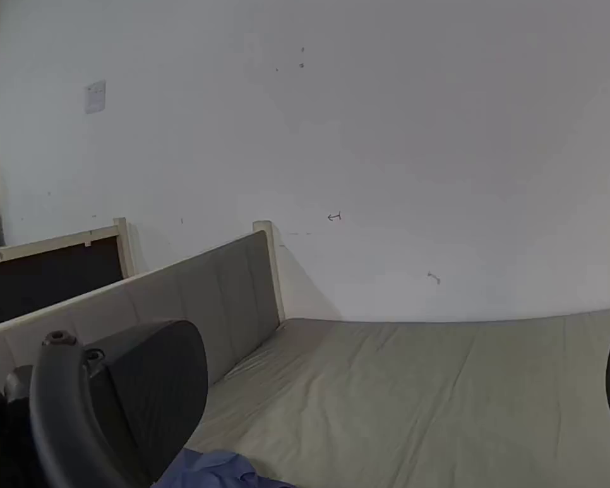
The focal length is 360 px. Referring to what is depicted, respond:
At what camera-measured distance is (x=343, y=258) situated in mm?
1297

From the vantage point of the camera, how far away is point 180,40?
1396 millimetres

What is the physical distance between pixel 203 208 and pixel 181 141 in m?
0.303

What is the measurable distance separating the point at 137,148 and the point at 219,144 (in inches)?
20.81

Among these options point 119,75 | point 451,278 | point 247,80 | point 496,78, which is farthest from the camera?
point 119,75

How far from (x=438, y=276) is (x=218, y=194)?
911 mm

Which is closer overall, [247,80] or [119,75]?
[247,80]

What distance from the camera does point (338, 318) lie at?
1372 mm

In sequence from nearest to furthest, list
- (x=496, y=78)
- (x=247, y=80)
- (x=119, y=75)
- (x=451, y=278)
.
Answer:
1. (x=496, y=78)
2. (x=451, y=278)
3. (x=247, y=80)
4. (x=119, y=75)

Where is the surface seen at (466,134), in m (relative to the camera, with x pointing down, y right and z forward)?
(-0.337, 0.505, 1.010)

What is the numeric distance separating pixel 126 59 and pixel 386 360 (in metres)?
1.775

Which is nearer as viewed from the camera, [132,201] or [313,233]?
[313,233]

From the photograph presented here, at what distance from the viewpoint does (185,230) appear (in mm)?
1590

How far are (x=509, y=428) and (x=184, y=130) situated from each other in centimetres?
153.1

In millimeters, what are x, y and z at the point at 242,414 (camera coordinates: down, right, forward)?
(432, -175, 870)

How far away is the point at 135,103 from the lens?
5.198ft

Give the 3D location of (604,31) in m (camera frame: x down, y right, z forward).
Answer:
(-0.647, 0.935, 0.710)

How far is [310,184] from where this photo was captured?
50.32 inches

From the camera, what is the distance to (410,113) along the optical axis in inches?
42.10

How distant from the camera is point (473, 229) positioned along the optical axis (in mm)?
1080

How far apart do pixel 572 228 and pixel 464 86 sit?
600mm

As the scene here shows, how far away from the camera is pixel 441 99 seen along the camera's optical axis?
1.014m

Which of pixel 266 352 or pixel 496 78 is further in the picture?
pixel 266 352
